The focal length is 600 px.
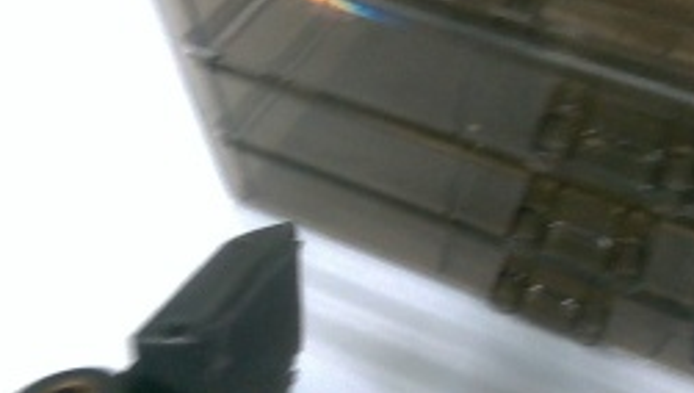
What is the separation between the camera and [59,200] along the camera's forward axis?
0.23 metres

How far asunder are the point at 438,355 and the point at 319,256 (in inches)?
2.12

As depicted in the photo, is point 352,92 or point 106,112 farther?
point 106,112

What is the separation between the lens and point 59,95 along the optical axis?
264 mm

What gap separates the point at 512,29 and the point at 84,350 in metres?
0.16

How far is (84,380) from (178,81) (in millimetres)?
210

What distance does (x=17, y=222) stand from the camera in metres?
0.23

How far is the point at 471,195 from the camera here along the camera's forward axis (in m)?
0.16

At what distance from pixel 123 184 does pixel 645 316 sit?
0.18 metres

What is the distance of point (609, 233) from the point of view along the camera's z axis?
14.0cm

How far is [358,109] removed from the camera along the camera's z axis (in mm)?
156

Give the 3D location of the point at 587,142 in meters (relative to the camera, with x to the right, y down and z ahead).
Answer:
(0.052, -0.012, 0.126)

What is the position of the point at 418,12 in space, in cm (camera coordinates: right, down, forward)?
(1.5, -3.7, 12.4)

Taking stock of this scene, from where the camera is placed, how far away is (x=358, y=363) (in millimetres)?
185

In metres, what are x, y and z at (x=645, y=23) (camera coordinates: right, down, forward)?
(0.119, -0.069, 0.228)

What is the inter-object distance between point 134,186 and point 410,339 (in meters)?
0.12

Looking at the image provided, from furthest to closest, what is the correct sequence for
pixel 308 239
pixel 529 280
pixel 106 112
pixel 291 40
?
1. pixel 106 112
2. pixel 308 239
3. pixel 529 280
4. pixel 291 40

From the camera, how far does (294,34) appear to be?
0.485ft

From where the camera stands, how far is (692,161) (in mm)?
115

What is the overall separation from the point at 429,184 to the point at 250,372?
9.7 centimetres

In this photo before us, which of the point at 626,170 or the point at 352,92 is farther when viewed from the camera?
the point at 352,92

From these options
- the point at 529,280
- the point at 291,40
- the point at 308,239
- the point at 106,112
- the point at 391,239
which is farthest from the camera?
the point at 106,112

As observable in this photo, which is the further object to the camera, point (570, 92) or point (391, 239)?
point (391, 239)
